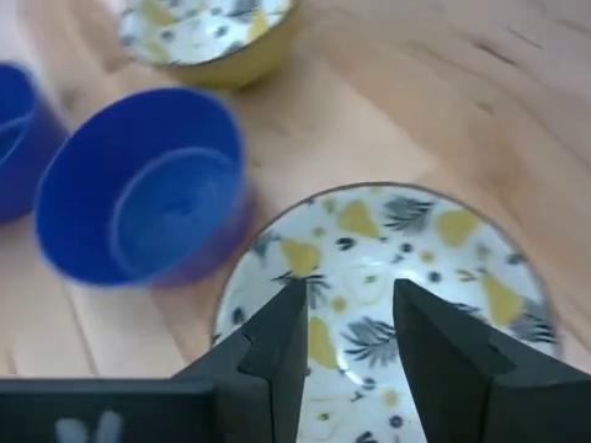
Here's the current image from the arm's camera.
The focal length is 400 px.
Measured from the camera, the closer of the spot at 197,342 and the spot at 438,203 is the spot at 438,203.
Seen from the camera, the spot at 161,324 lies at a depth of 0.22 m.
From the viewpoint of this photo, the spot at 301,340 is 0.09 m away.
